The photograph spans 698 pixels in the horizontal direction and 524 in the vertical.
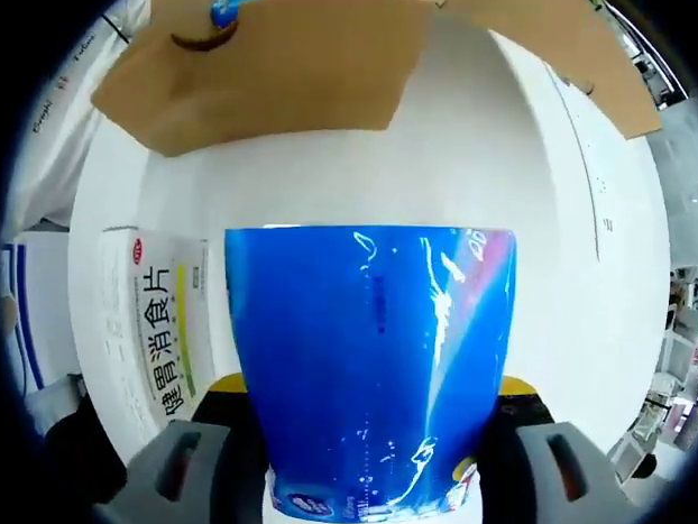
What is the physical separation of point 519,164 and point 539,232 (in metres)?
0.05

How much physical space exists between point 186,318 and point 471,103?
233 millimetres

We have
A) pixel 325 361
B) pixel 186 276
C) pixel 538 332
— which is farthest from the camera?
pixel 538 332

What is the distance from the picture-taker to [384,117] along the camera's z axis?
113 millimetres

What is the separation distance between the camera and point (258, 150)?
12.5cm

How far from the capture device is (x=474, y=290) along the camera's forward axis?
6.3cm

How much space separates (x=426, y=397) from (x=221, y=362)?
0.12 meters

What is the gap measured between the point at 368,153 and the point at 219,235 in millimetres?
98

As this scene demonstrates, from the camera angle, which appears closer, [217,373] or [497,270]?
[497,270]

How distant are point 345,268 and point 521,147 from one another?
0.566ft

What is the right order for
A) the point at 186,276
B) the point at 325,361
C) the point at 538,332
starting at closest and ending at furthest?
1. the point at 325,361
2. the point at 186,276
3. the point at 538,332

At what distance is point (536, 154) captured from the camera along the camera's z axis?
0.13m

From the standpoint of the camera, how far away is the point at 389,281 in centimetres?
6.5

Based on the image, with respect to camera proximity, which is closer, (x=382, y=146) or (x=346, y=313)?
(x=346, y=313)

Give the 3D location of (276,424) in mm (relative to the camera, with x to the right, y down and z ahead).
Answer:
(-24, 51, 60)

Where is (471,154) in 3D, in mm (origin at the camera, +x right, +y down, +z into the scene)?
(79, -72, 128)

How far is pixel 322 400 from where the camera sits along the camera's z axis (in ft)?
0.20

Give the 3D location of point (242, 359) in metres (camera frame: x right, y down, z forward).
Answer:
(-0.033, 0.029, 0.063)

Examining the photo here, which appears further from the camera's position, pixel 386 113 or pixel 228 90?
pixel 386 113

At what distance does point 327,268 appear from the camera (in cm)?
6.5

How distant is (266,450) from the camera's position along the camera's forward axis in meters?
0.06

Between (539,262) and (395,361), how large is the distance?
141 millimetres

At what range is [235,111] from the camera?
0.312 ft
